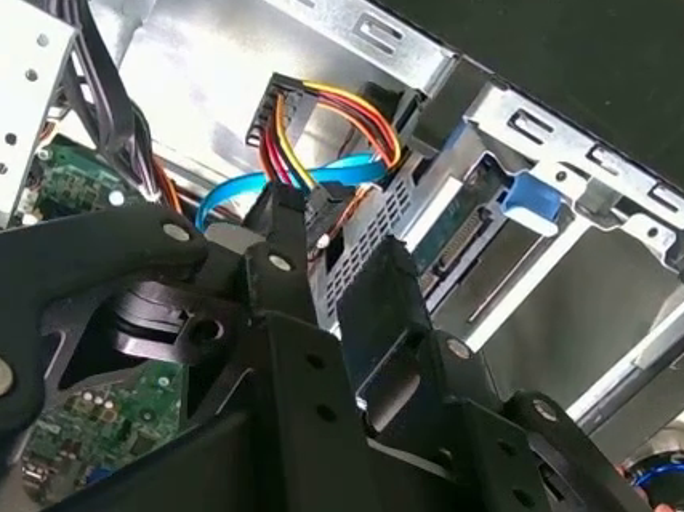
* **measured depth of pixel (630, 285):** 9.7in.
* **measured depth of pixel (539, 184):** 7.7in.
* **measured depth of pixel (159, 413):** 16.4in.
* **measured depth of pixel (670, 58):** 6.2in.
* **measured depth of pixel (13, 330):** 2.8in.
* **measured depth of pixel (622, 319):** 9.2in.
